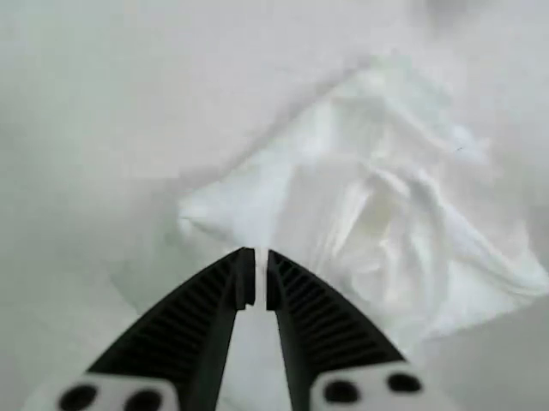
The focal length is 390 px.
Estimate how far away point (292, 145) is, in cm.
18.4
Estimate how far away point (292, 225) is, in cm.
19.2
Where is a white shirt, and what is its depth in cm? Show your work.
Position in the image: (377, 205)
Edges: (288, 124), (443, 333)
Size in pixels = √((443 − 288)² + (333 − 124)²) = 260 px
Real size ≈ 13.5 cm
Depth = focal length × real size / size in pixels = 390 × 13.5 / 260 = 20.2 cm
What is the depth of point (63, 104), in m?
0.183
